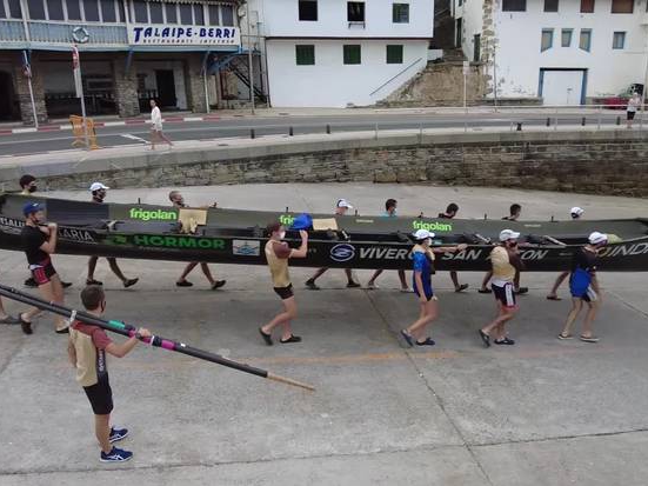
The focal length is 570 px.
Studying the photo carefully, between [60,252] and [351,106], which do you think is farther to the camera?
[351,106]

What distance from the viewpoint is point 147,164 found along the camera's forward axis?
15.7 metres

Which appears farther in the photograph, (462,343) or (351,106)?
(351,106)

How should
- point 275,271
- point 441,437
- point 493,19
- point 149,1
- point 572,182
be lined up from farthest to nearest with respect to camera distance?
1. point 493,19
2. point 149,1
3. point 572,182
4. point 275,271
5. point 441,437

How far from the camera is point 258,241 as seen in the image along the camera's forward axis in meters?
7.11

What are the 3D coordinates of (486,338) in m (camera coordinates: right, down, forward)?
(2.06, 1.21, 7.25)

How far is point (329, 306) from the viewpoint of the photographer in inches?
332

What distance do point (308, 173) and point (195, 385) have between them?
12820 mm

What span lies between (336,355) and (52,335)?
3.45 m

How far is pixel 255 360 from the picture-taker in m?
6.62

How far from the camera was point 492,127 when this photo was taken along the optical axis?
2237 cm

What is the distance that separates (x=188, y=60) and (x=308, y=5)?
798cm

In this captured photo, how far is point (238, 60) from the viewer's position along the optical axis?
33.9 metres

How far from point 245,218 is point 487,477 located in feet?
17.6

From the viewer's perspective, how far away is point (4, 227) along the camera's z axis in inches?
290

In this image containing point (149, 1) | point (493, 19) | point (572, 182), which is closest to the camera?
point (572, 182)

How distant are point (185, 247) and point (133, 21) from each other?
77.1ft

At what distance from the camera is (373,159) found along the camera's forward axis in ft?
63.2

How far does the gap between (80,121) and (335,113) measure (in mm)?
14740

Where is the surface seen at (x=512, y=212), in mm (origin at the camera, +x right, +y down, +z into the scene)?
(2950, -479, 8941)

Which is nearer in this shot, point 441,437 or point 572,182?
point 441,437

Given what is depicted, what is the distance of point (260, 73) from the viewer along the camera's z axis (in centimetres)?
3414

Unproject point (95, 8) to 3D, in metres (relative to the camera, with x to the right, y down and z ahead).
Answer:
(-10.31, -10.57, 26.01)
